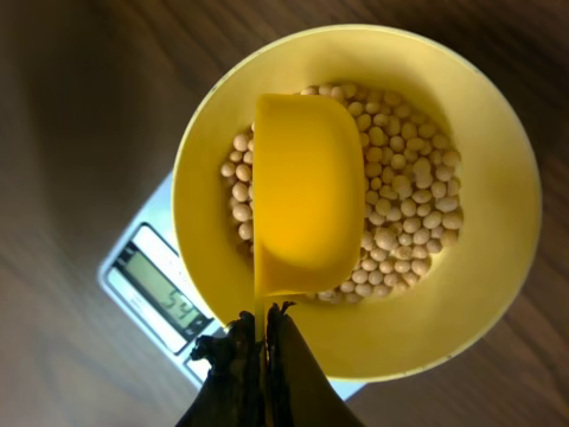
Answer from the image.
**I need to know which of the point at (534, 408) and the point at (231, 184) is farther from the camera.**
The point at (534, 408).

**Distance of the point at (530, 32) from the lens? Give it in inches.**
~7.2 in.

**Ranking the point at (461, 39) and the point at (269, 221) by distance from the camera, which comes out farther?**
The point at (461, 39).

